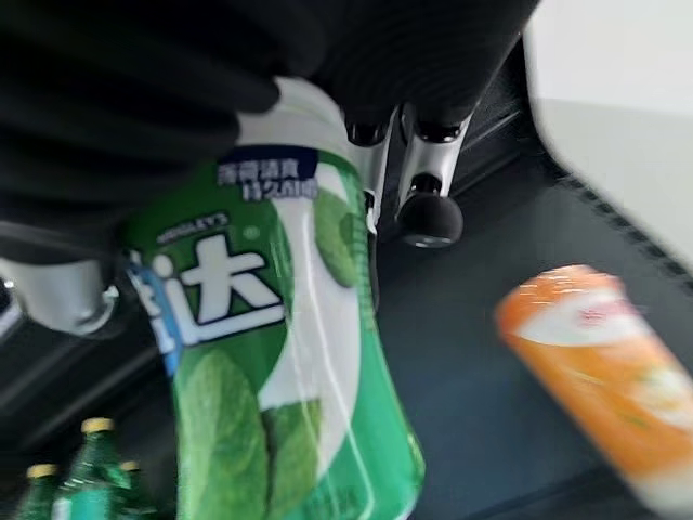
- Could you tell me how far apart the point at (238, 231) and the point at (196, 320) really are (inches)?
- 0.7 in.
- What's the z-distance of the point at (200, 293) from the camera (inches)?
- 2.5 in.
- Could you figure out which of the point at (234, 147) and the point at (435, 184) is farther away?
- The point at (435, 184).
